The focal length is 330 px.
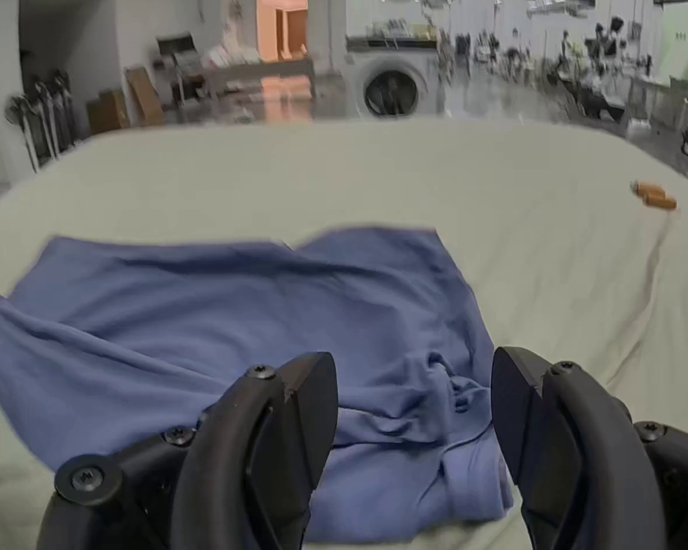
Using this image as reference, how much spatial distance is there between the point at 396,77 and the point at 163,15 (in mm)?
5579

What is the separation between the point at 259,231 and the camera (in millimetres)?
444

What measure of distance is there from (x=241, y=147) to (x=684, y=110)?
5.490m

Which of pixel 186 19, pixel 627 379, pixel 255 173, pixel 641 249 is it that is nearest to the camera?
pixel 627 379

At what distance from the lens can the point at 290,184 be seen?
0.557 meters

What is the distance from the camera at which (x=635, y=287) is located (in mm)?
271

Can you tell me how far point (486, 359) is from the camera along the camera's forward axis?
23.1 cm

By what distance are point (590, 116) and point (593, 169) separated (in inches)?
171.63

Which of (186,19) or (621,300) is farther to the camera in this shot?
(186,19)

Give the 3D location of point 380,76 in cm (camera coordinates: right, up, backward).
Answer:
(18.8, 122.8, -180.1)

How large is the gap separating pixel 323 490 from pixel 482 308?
0.691 ft

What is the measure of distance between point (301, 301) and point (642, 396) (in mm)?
312

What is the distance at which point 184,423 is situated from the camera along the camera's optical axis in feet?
0.769

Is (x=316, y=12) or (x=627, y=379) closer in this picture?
(x=627, y=379)

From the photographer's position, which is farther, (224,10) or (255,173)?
(224,10)

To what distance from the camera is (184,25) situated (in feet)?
15.686

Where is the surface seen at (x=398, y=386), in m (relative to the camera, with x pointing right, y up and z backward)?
(0.037, -0.083, -0.236)

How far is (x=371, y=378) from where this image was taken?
246 mm

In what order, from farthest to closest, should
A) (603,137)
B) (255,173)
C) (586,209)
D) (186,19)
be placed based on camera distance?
(186,19) → (603,137) → (255,173) → (586,209)

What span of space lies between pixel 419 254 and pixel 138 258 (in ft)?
1.144

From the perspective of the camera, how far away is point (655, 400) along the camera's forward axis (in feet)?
0.575

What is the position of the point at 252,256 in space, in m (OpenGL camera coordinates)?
(-0.097, 0.017, -0.349)

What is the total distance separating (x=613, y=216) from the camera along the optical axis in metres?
0.383
